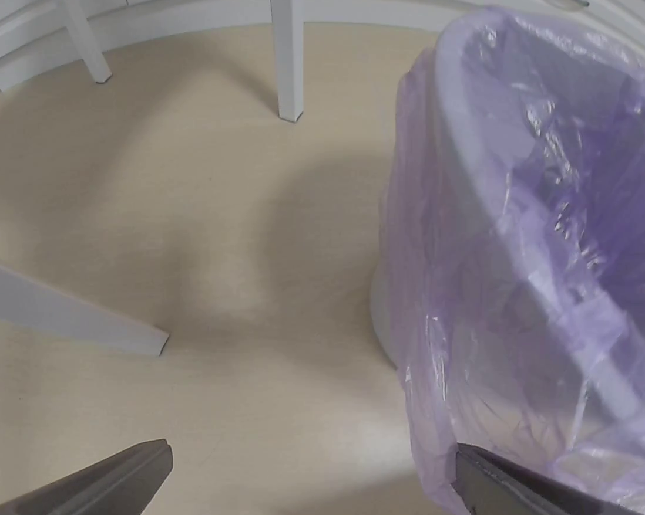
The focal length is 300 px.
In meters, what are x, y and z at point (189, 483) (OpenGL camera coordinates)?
(-0.127, -0.214, -0.225)

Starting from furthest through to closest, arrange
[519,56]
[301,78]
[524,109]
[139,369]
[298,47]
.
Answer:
1. [301,78]
2. [298,47]
3. [139,369]
4. [524,109]
5. [519,56]

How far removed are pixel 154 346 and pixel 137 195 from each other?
0.20 metres

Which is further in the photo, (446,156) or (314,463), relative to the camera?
(314,463)

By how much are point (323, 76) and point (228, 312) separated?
38.2 cm

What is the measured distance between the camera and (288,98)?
14.43 inches

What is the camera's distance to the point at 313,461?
0.24 metres

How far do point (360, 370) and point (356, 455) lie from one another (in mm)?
82

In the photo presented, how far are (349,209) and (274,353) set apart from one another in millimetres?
180

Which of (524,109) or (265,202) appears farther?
(265,202)

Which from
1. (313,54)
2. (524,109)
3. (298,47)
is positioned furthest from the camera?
(313,54)

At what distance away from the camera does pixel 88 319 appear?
0.17 m

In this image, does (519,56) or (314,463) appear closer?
(519,56)

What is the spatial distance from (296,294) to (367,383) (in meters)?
0.11

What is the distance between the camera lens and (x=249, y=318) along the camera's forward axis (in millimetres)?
293

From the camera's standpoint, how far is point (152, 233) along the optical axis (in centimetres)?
32.4

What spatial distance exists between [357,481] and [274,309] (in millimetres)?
188

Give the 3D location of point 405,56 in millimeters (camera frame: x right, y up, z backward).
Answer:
(146, 357, -485)

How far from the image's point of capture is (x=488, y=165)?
0.08m

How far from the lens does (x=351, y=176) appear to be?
368 millimetres

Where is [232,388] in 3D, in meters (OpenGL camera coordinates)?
(-0.086, -0.124, -0.265)

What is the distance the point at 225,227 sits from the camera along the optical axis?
331 millimetres

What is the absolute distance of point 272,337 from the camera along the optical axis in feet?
0.94
